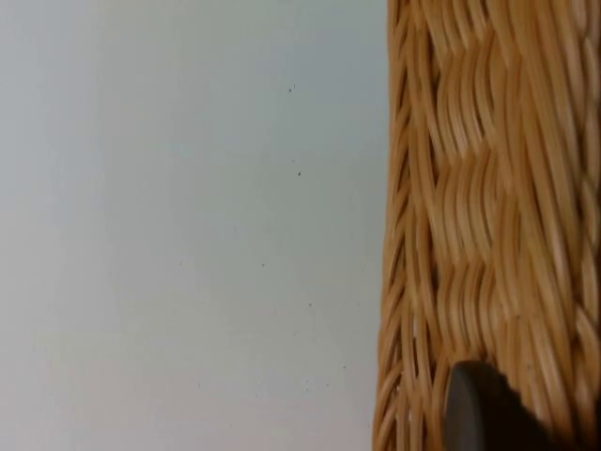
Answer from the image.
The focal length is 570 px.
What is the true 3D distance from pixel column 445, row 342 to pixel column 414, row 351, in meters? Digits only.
0.020

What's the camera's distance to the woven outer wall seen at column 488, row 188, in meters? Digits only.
0.116

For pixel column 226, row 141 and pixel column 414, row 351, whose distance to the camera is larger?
pixel column 226, row 141

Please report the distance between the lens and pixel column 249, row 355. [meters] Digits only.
0.234

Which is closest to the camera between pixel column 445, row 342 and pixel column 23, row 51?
pixel column 445, row 342

